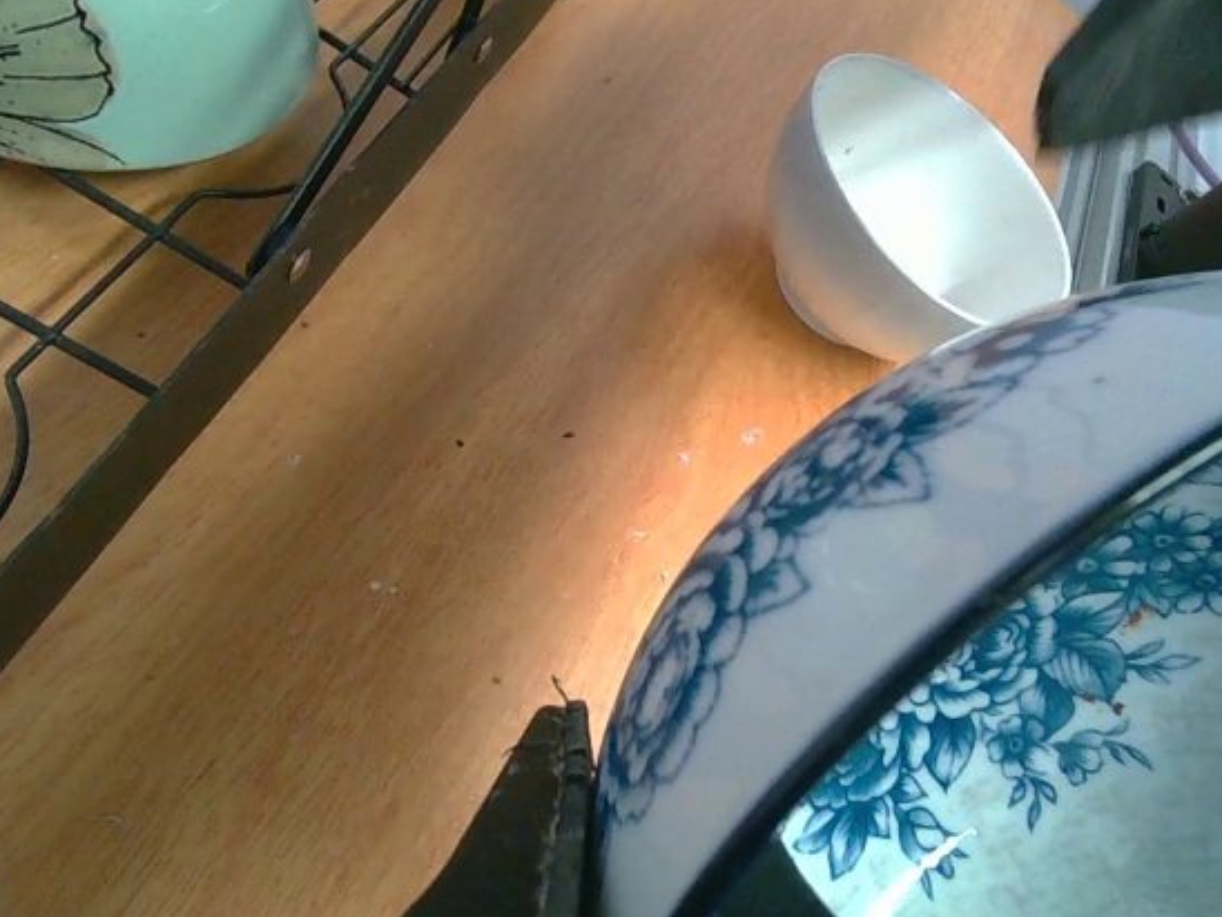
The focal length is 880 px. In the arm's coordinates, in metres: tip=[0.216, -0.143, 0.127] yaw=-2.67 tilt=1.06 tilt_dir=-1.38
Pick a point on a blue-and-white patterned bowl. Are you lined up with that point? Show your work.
Blue-and-white patterned bowl: at (1087, 498)
Where the gripper would land, going straight down: (623, 758)
Gap right in the image ≈ -0.001 m
Gap up in the image ≈ 0.002 m
Image right, in the arm's axes = (cos(yaw), sin(yaw)) = (cos(-2.67), sin(-2.67)) = (-0.891, -0.454)
Image up, in the arm's axes = (-sin(yaw), cos(yaw)) = (0.454, -0.891)
Move = gap right · image right + gap up · image up = -0.001 · (-0.891, -0.454) + 0.002 · (0.454, -0.891) = (0.002, -0.001) m
Goal = tip + move = (0.216, -0.143) + (0.002, -0.001) = (0.218, -0.144) m
Distance to move = √(0.002² + (-0.001)²) = 0.002 m
Lined up (within 0.02 m)? 0.002 < 0.02, so yes
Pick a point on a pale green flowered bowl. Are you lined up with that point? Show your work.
Pale green flowered bowl: at (76, 43)
Where the gripper would land, going straight down: (623, 758)
Gap right in the image ≈ -0.099 m
Gap up in the image ≈ 0.143 m
Image right, in the arm's axes = (cos(yaw), sin(yaw)) = (cos(-2.67), sin(-2.67)) = (-0.891, -0.454)
Image up, in the arm's axes = (-sin(yaw), cos(yaw)) = (0.454, -0.891)
Move = gap right · image right + gap up · image up = -0.099 · (-0.891, -0.454) + 0.143 · (0.454, -0.891) = (0.153, -0.082) m
Goal = tip + move = (0.216, -0.143) + (0.153, -0.082) = (0.369, -0.225) m
Distance to move = √(0.153² + (-0.082)²) = 0.174 m
Lined up (within 0.02 m)? 0.174 ≥ 0.02, so no
